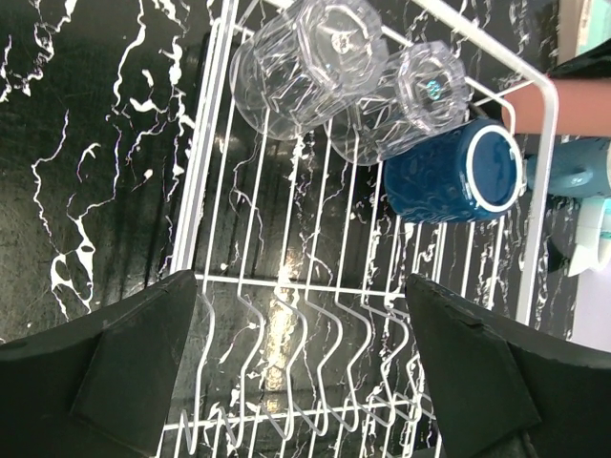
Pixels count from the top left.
Prompt: Towing the light blue mug at pixel [579, 174] and the dark navy mug at pixel [461, 176] away from the lens together, is the dark navy mug at pixel [461, 176] the trailing one?
Response: yes

Prompt: If the light blue mug at pixel [579, 174] and the dark navy mug at pixel [461, 176] were accidentally swapped, on which side of the light blue mug at pixel [579, 174] would the dark navy mug at pixel [461, 176] then be, left or right?
Response: right

Prompt: Keeping the dark navy mug at pixel [461, 176] visible while masking the light blue mug at pixel [579, 174], from which side of the image should a card slide in: right or left?
Response: right

